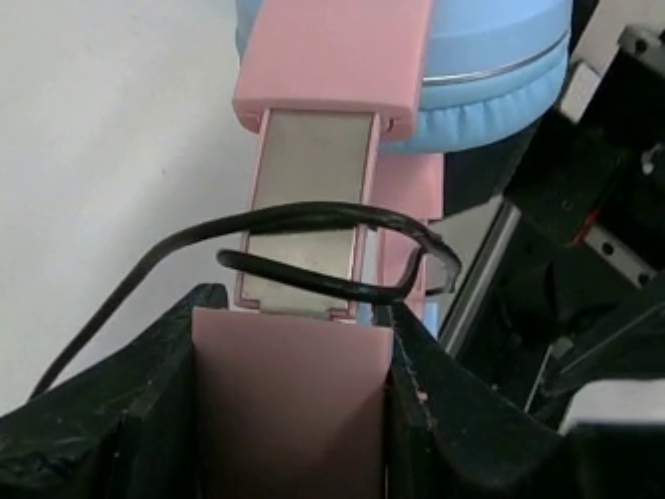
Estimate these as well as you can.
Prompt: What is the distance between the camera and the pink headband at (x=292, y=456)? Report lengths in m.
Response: 0.106 metres

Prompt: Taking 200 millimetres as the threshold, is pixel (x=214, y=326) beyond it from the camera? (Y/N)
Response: N

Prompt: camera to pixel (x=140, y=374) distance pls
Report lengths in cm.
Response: 9.5 centimetres

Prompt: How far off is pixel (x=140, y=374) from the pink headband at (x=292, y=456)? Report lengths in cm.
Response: 2.4 centimetres

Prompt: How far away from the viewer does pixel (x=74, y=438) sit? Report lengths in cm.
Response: 7.5 centimetres

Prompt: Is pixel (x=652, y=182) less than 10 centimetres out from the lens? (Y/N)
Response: N

